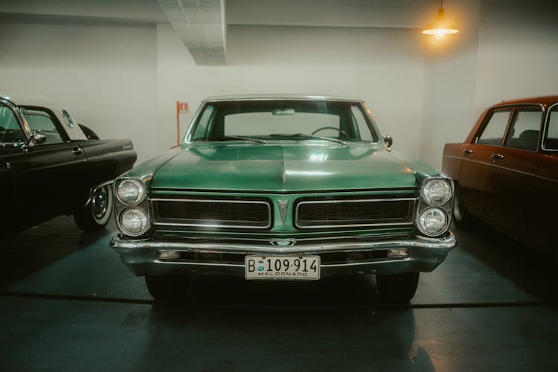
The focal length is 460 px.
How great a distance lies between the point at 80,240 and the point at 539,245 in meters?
4.10

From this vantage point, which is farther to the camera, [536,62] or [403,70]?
[403,70]

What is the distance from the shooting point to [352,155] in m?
2.86

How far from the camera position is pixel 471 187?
172 inches

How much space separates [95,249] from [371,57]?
7578 mm

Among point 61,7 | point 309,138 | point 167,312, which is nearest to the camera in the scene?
point 167,312

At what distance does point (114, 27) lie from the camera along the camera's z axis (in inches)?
392

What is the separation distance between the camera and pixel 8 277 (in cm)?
350

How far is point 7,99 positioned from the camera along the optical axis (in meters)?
3.78

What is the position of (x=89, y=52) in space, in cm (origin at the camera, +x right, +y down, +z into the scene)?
(-411, -290, 995)

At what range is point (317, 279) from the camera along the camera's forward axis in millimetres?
2295

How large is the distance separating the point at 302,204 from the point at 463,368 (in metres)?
1.08

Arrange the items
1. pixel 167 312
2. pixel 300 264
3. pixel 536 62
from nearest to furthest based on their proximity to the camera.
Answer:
pixel 300 264 < pixel 167 312 < pixel 536 62

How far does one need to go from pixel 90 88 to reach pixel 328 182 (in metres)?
9.04

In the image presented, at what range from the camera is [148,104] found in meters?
10.1

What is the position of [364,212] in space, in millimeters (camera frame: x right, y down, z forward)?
(453, 139, 2420)

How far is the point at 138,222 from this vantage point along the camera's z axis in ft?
7.84

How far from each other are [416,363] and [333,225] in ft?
2.51

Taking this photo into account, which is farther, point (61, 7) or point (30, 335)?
point (61, 7)

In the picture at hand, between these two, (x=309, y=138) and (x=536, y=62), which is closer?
(x=309, y=138)

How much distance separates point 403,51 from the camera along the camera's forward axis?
9953mm

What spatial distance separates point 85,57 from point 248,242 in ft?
30.0

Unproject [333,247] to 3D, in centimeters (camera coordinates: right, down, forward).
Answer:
(27, 31, 229)
